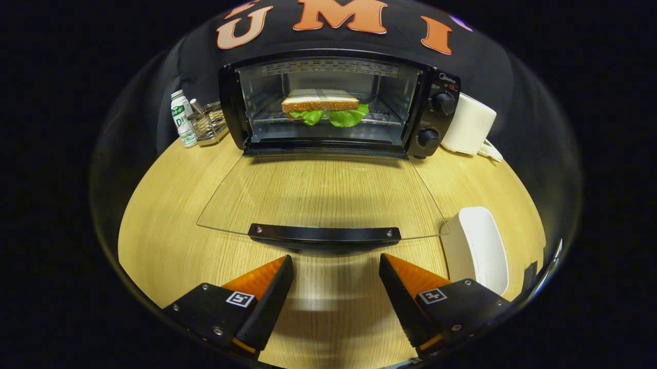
If I'm looking through this camera, how far away is pixel column 376, row 180?
0.236 m.
If you measured straight from pixel column 376, row 180 to pixel column 281, row 144 with a ruler, what would you get?
0.151 m.
Please tell me the depth of pixel column 417, row 78 as seen from the camera.
0.154 m.
Please report the distance between the lens and pixel column 436, row 245.
0.163 m.
hey which is further back, pixel column 291, row 302 or pixel column 281, row 144
Pixel column 281, row 144.
How far back from the lens is pixel column 377, row 232?
0.128 m.
